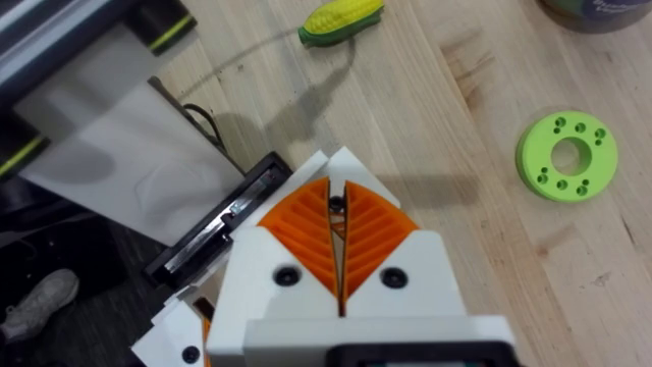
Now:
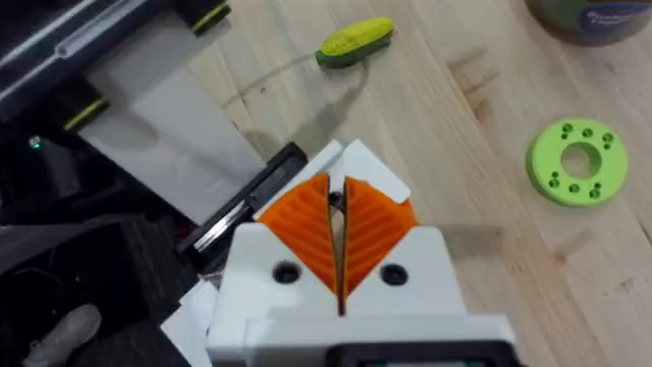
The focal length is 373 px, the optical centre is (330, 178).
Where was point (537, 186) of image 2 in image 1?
[525, 180]
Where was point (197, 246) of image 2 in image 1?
[168, 266]
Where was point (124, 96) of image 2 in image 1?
[69, 123]
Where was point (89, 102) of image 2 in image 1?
[23, 143]
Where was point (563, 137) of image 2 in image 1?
[556, 131]
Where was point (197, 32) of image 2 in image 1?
[155, 51]
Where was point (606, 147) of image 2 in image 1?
[597, 143]
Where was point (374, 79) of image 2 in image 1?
[361, 59]
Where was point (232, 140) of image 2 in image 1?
[204, 156]
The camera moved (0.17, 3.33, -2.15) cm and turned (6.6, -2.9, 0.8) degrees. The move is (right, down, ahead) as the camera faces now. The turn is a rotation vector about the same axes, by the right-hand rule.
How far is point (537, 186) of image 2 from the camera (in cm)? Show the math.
In image 1: (525, 180)
Lens distortion: small
Corrected for the turn = (525, 180) rotated by (-6.6, 2.9, -0.8) degrees = (552, 221)
Shift in y = 221 - 186 = 35 px
Pixels from centre = 221 - 178 = 43 px
Depth = (focal length * move down - pixels from centre * move ahead) / shift = (373 * 3.33 - 43 * (-2.15)) / 35 = (1242.09 - (-92.45)) / 35 = 1334.54 / 35 = 38.1 cm
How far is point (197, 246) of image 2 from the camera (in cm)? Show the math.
In image 1: (168, 266)
Lens distortion: small
Corrected for the turn = (168, 266) rotated by (-6.6, 2.9, -0.8) degrees = (186, 313)
Shift in y = 313 - 246 = 67 px
Pixels from centre = 313 - 178 = 135 px
Depth = (focal length * move down - pixels from centre * move ahead) / shift = (373 * 3.33 - 135 * (-2.15)) / 67 = (1242.09 - (-290.25)) / 67 = 1532.34 / 67 = 22.9 cm
